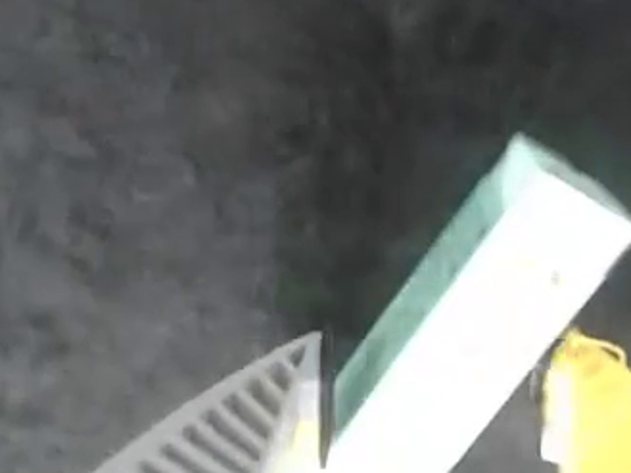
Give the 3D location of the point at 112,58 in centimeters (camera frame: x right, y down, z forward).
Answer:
(-2.8, -2.4, 11.9)

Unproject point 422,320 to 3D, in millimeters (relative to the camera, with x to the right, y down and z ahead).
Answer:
(14, 11, 116)

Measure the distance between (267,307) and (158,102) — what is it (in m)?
0.04

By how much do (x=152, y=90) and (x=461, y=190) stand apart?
4.7 centimetres

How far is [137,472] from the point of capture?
104mm

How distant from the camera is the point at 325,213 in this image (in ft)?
0.43

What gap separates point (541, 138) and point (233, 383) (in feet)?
0.18

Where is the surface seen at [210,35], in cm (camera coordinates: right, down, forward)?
(-1.5, -2.8, 11.8)

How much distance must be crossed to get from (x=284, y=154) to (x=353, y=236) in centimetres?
1.7

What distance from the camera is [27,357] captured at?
0.15m

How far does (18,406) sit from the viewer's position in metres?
0.15

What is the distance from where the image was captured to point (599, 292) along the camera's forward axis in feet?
0.45

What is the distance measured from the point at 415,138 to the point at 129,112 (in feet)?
0.13

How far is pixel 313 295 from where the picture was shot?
0.14m

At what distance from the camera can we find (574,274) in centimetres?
11.0

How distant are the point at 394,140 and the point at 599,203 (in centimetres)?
3.3

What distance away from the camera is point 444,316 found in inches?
4.49

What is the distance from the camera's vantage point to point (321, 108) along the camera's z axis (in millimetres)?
124
